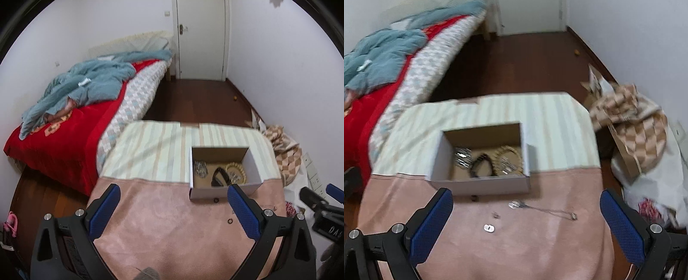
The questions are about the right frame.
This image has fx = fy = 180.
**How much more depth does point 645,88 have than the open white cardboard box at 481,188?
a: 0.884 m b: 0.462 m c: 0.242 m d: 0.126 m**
b

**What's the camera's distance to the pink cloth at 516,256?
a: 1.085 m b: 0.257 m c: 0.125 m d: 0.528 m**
b

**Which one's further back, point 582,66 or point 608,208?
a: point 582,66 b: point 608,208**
a

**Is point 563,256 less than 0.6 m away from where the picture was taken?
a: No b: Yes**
b

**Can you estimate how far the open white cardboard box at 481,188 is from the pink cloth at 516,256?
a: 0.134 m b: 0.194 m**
a

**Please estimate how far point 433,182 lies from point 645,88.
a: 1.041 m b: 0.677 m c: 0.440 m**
a

